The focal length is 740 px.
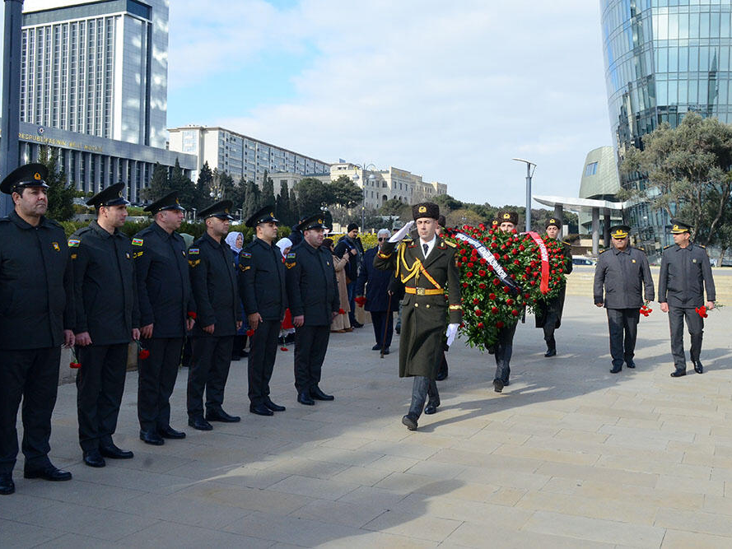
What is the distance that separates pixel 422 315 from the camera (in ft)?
22.5

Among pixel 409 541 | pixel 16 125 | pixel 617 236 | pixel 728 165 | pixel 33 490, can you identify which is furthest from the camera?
pixel 728 165

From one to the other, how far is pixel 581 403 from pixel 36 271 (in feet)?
18.7

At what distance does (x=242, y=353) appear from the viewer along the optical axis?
10932mm

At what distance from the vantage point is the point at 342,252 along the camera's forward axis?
13695 millimetres

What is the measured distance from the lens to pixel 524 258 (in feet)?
27.8

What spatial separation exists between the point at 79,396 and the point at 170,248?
1.39 metres

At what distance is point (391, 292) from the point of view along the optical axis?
30.6ft

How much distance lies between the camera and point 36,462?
16.7 feet

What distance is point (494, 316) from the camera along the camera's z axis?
8068mm

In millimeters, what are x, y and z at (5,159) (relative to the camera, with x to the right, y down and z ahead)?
(-3516, -1124, 7247)

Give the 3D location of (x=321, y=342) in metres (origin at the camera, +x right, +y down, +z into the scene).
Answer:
(-0.47, 0.73, 7.89)

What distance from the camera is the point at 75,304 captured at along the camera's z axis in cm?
525

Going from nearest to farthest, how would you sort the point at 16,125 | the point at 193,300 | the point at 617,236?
1. the point at 193,300
2. the point at 16,125
3. the point at 617,236

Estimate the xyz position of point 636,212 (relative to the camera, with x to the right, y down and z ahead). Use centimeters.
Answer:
(2860, -652, 7756)

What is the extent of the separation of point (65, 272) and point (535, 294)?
5.25 metres

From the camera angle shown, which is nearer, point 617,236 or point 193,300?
point 193,300

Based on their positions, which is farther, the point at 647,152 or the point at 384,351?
the point at 647,152

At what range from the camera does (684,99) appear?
68.5m

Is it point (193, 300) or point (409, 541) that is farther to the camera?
point (193, 300)

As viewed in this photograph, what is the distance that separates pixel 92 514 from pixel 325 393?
13.5 ft

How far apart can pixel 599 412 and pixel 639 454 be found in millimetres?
1606

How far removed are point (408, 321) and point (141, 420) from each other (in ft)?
8.25
